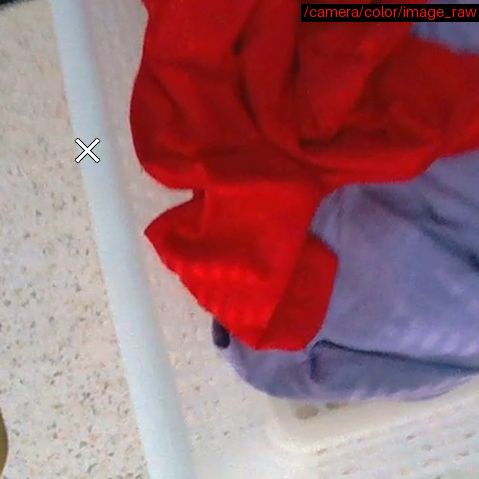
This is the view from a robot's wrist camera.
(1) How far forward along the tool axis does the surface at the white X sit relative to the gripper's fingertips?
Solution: Roughly 143 millimetres
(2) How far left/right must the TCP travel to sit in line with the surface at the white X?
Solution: Left 71 millimetres
